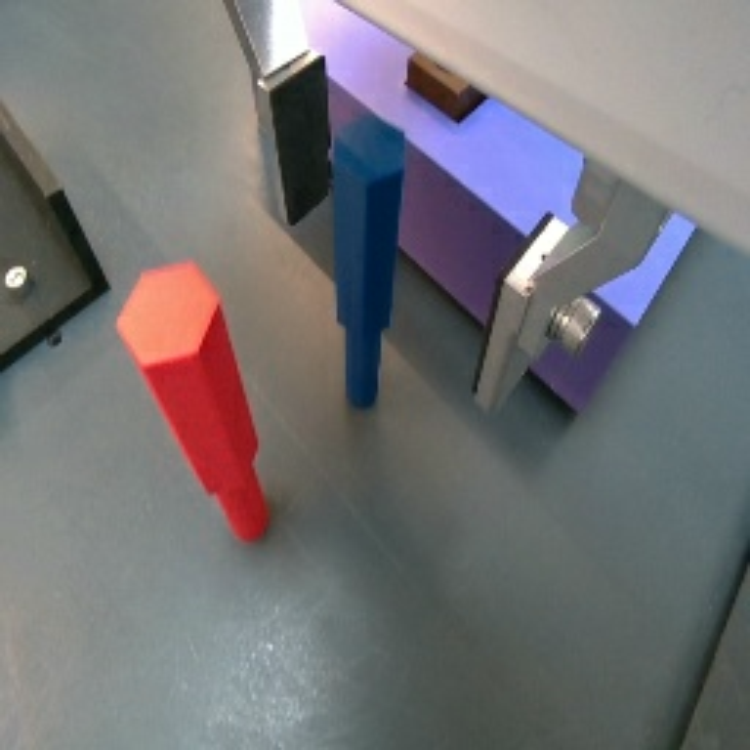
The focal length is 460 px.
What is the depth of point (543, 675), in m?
0.165
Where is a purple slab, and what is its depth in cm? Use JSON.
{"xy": [476, 188], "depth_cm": 18.9}
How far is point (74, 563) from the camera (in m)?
0.175
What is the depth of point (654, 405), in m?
0.213
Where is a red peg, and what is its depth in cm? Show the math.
Pixel: (174, 323)
Endpoints: (168, 422), (241, 385)
Size in pixels = sqrt((241 - 168)^2 + (422 - 385)^2) = 82 px
True size ≈ 1.9 cm
Distance from the camera = focal length * true size / size in pixels = 460 * 1.9 / 82 = 10.7 cm
